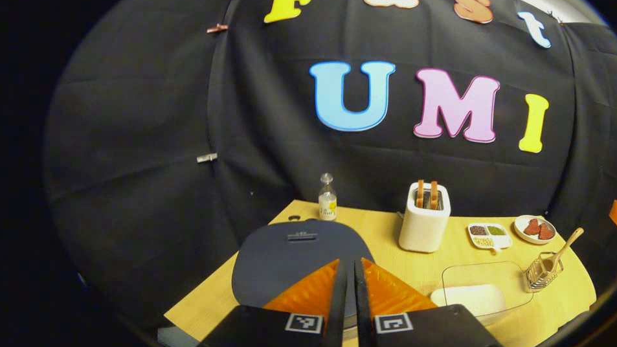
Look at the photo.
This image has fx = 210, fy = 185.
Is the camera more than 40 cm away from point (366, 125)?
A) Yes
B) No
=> A) Yes
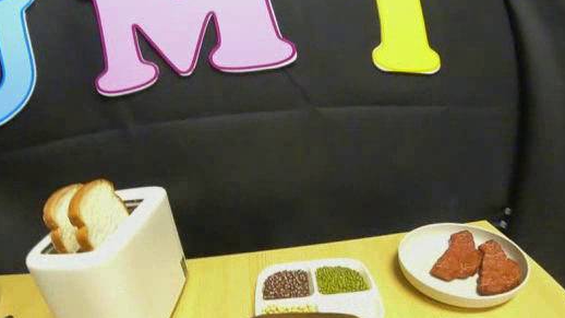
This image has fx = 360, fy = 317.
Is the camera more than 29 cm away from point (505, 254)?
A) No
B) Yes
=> B) Yes
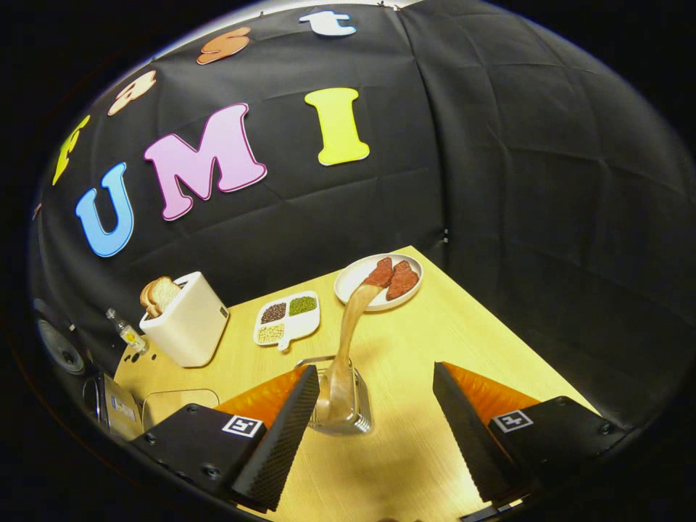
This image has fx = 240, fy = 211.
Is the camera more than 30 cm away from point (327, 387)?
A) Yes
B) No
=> B) No
